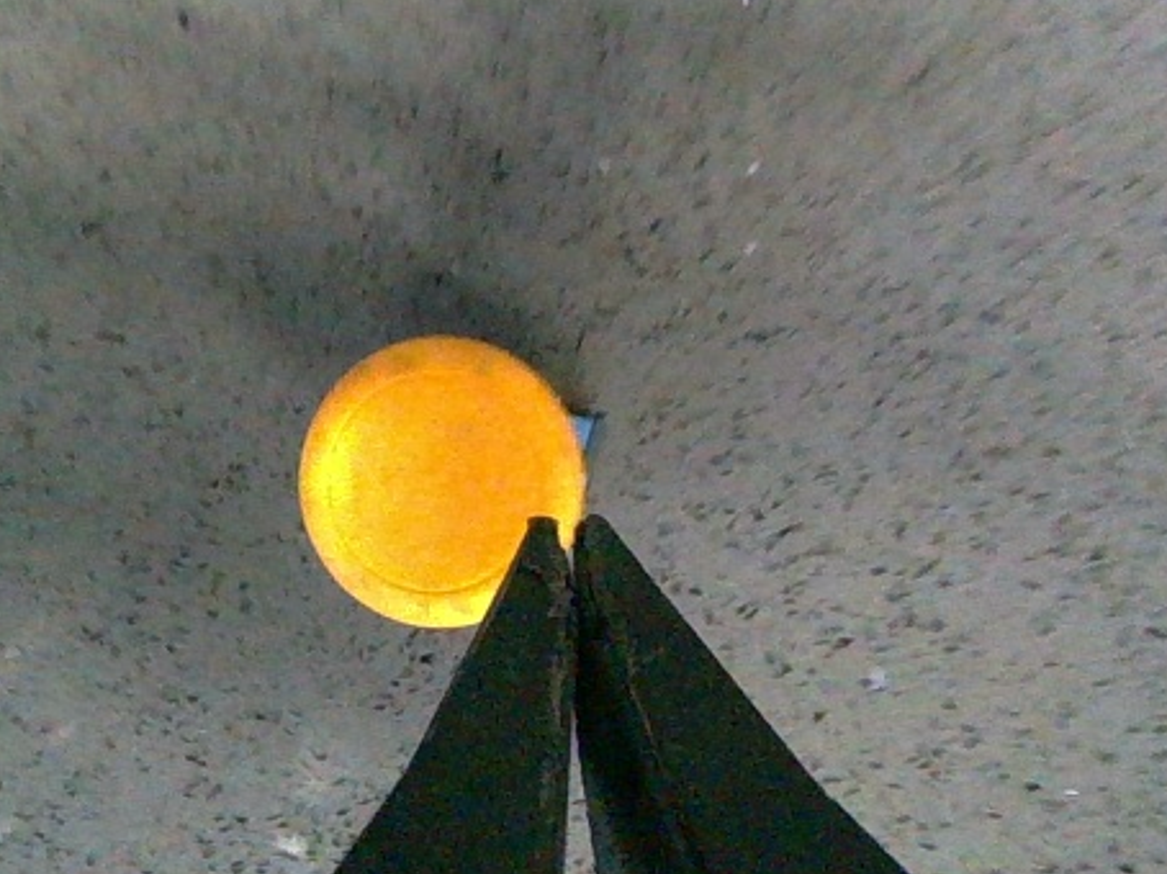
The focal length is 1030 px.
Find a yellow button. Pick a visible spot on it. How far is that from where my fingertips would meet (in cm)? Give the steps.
Where the fingertips would meet: pixel (566, 550), depth ≈ 10.0 cm
Yellow button: pixel (443, 443), depth ≈ 12.6 cm
Ahead = object depth - fingertip depth = 12.6 - 10.0 = 2.6 cm
Right of the fingertips ≈ -1.3 cm
Down from the fingertips ≈ -0.7 cm
Distance = sqrt(ahead^2 + right^2 + down^2) = sqrt(2.6^2 + (-1.3)^2 + (-0.7)^2) = 3.0 cm
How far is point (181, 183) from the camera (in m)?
0.211
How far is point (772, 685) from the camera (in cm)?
19.1
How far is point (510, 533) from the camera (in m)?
0.123
